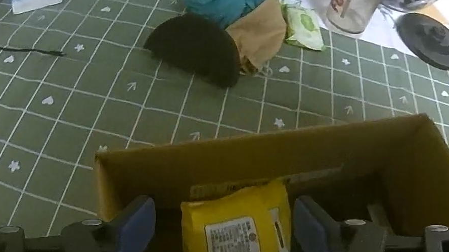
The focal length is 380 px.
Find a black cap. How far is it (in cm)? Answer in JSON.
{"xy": [195, 49], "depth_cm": 45.0}
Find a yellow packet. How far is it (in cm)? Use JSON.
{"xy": [236, 246], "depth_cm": 23.7}
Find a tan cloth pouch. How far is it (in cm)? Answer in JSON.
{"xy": [261, 37], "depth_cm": 51.2}
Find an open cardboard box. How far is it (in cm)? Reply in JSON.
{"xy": [405, 155], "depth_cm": 29.5}
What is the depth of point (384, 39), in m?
0.592
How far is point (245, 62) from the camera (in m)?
0.478
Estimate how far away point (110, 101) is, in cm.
43.3
